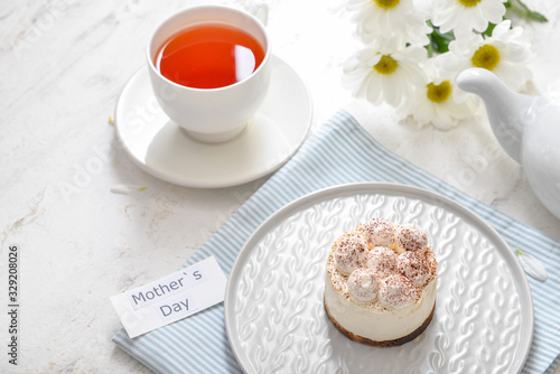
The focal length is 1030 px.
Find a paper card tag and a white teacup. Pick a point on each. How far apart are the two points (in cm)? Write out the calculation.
Paper card tag: pixel (171, 297), depth ≈ 72.8 cm
White teacup: pixel (217, 101), depth ≈ 74.7 cm
Gap in the image plane ≈ 14.4 cm
Depth gap = 74.7 - 72.8 = 1.9 cm
Straight-line distance = sqrt(gap in the image plane^2 + depth gap^2) = sqrt(14.4^2 + 1.9^2) = 14.5 cm
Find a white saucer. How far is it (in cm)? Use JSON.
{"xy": [214, 157], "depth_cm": 79.0}
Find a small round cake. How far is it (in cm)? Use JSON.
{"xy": [381, 282], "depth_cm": 67.4}
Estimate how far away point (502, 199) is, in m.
0.79
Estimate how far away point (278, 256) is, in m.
0.74
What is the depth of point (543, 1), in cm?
91.1
